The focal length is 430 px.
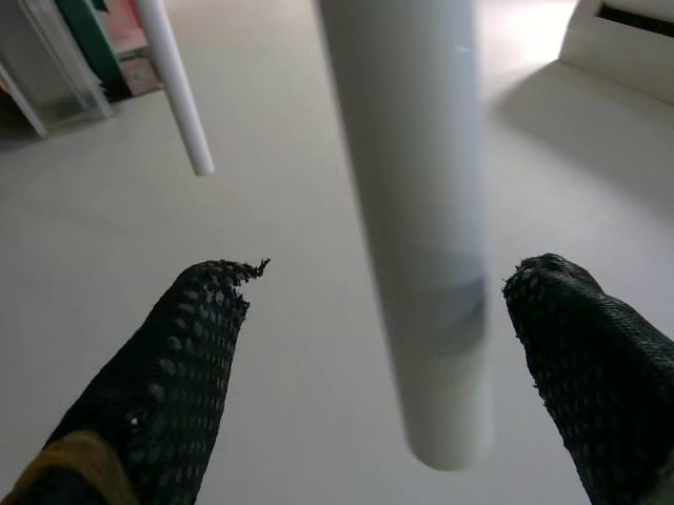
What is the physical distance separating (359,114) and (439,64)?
14 millimetres

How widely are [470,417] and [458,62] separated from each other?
78 millimetres

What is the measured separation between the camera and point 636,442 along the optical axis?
6.0 centimetres

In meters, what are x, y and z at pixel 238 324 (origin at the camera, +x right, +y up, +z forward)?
(-0.022, -0.017, 0.093)

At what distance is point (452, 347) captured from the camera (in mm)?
93

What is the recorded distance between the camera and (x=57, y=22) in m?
0.809

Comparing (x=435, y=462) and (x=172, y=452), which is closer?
(x=172, y=452)

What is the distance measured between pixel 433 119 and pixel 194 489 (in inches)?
2.78

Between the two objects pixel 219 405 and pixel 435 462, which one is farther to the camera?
pixel 435 462

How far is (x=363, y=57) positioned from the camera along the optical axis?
6.4 cm

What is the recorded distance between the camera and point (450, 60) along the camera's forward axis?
0.066 meters

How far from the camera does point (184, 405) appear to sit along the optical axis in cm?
6.5

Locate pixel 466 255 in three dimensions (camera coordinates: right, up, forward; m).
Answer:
(0.026, -0.001, 0.086)

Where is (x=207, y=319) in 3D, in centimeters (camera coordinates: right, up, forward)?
(-2.3, -1.3, 7.7)

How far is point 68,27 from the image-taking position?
840mm

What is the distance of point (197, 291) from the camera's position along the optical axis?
0.078m

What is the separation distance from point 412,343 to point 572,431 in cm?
3.2

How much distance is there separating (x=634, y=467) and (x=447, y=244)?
0.044m

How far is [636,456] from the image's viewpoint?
6.0 cm

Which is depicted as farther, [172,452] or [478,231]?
[478,231]
